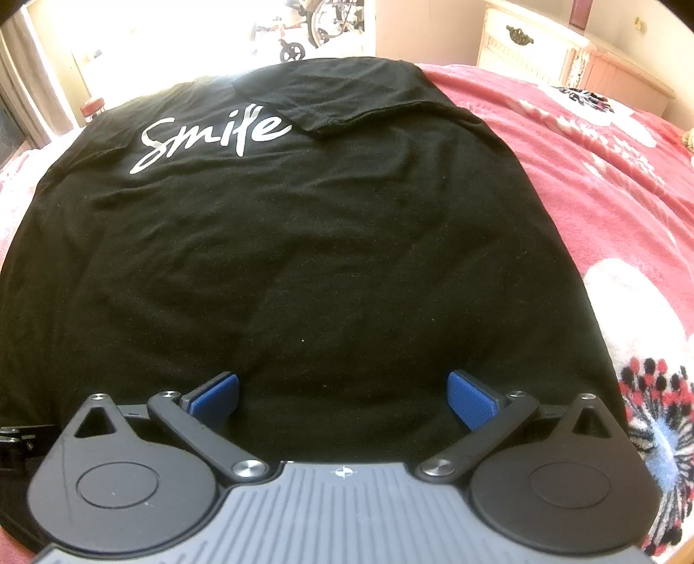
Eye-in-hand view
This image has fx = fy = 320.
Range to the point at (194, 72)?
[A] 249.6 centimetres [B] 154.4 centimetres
B
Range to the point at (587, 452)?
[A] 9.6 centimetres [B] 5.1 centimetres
B
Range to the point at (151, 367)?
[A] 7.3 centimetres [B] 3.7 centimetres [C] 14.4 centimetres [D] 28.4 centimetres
C
